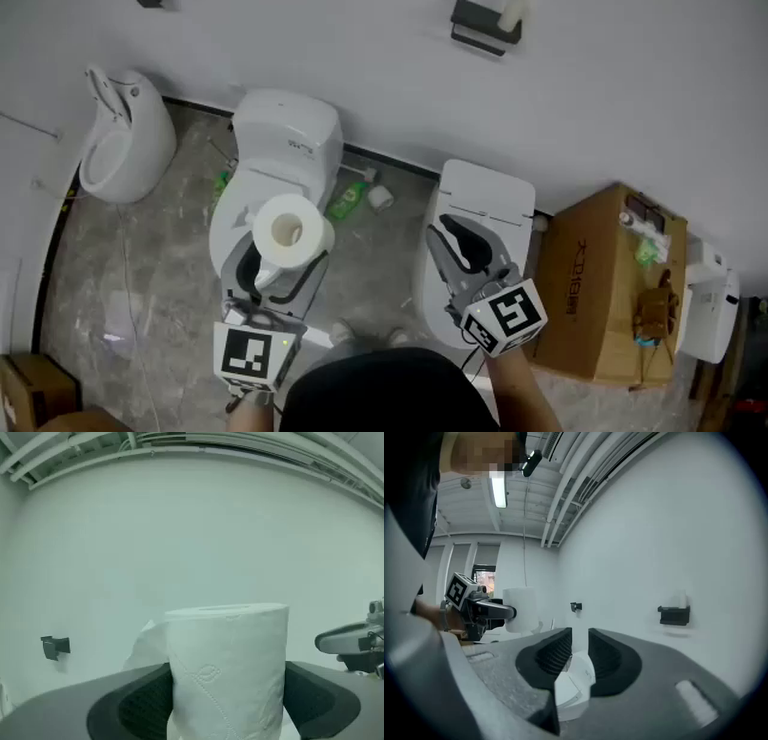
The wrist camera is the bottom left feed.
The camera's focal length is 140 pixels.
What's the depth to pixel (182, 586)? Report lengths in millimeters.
840
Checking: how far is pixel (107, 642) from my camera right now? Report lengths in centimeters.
80.6
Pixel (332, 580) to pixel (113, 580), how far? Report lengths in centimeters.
154.2
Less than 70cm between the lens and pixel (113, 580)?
No
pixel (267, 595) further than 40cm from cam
Yes
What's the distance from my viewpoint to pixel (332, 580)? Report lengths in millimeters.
779
